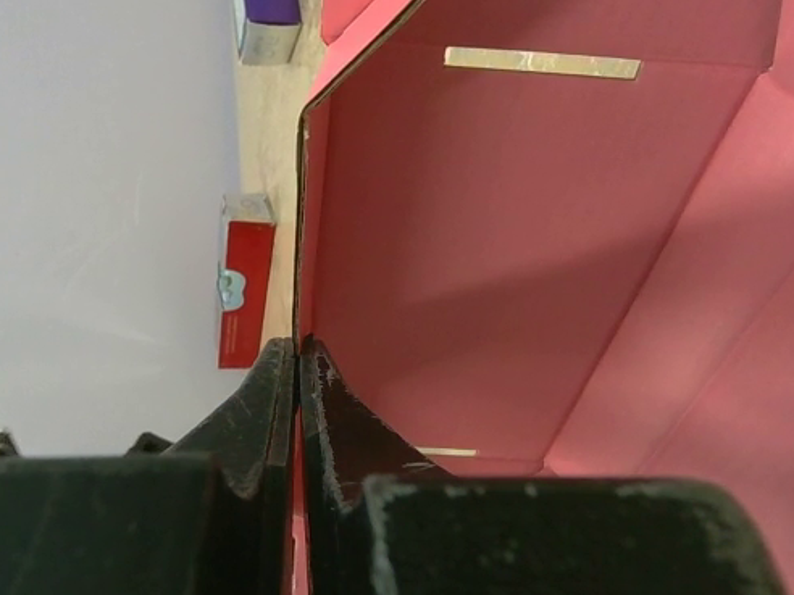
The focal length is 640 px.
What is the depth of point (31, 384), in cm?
65.9
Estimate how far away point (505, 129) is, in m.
0.124
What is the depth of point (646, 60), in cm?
11.5
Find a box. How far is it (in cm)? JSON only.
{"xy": [247, 218], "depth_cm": 55.2}
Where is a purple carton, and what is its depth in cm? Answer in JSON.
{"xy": [268, 21], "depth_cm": 44.8}
